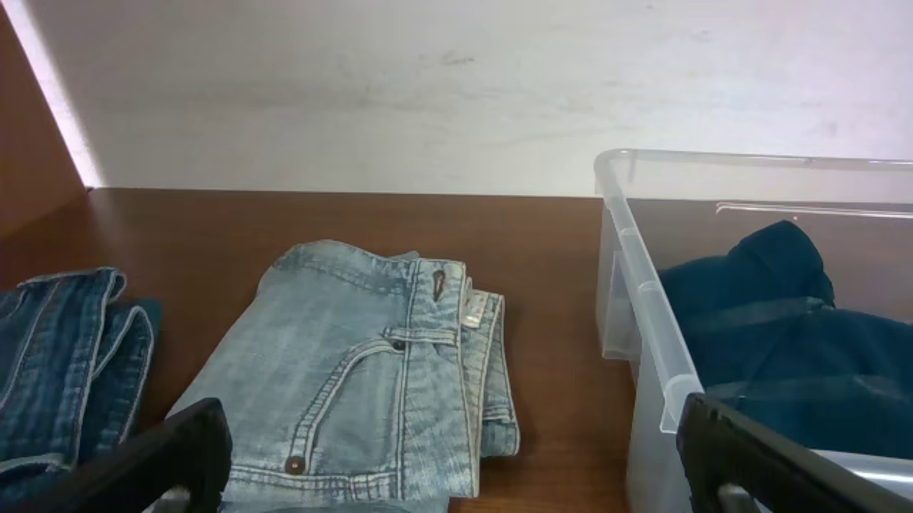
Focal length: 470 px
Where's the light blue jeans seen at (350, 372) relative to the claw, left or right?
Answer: left
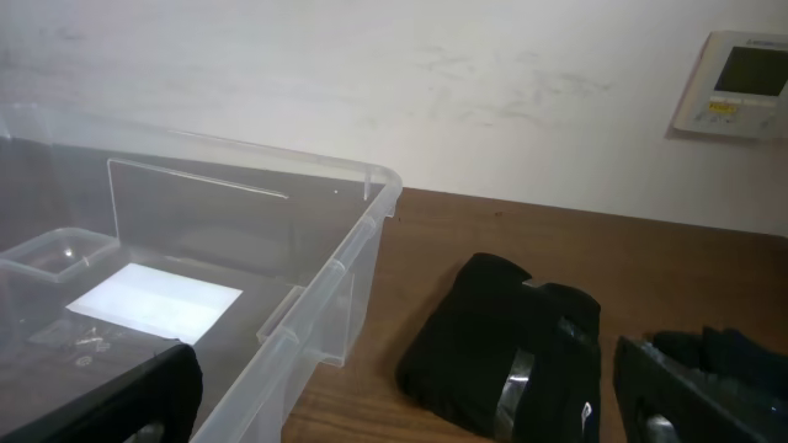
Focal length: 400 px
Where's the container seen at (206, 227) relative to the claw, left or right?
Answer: left
